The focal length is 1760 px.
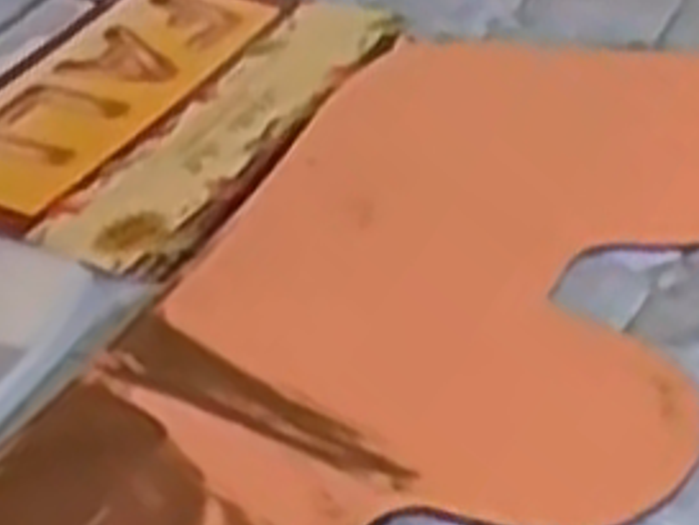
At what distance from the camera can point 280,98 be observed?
28.32 inches

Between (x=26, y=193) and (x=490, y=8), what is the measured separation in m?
0.22

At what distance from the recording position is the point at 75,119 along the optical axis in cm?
72.0

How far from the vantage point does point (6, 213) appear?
2.196 feet

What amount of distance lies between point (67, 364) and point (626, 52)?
274mm

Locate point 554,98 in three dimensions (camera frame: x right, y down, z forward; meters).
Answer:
(0.082, -0.066, 0.709)

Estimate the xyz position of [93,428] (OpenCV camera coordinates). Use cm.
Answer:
(-8.3, 5.4, 57.6)

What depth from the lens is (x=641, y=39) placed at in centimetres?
74.6

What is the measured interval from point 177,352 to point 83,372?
0.107 feet

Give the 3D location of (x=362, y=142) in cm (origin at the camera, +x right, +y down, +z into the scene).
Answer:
(0.5, -4.7, 68.8)

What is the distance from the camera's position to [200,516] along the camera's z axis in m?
0.54

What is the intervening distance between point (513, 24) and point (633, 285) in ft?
0.63

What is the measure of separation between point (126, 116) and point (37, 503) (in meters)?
0.22

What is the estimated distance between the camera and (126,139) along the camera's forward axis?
708 millimetres

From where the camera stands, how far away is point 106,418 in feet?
1.90

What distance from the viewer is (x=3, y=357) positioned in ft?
1.94

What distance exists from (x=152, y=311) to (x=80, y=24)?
0.690ft

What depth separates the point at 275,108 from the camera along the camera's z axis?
0.71m
